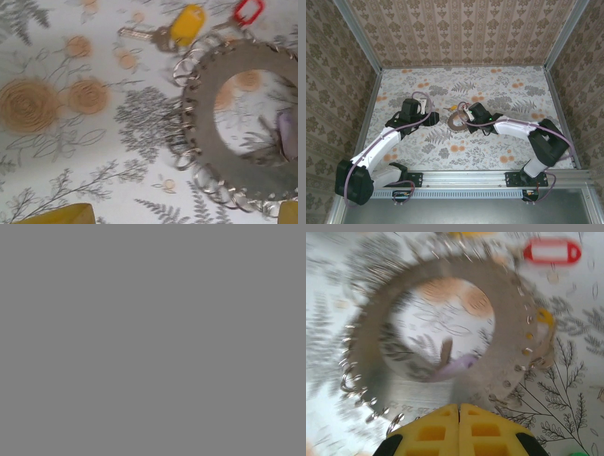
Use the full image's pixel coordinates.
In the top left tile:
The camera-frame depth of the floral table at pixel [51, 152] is 212 mm.
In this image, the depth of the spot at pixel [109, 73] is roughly 236 mm.
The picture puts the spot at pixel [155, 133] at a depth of 235 mm.
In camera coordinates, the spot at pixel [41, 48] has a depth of 226 mm.
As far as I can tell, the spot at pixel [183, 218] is 225 mm from the camera.
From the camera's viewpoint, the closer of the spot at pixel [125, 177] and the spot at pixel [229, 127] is the spot at pixel [125, 177].
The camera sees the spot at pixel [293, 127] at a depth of 274 mm.
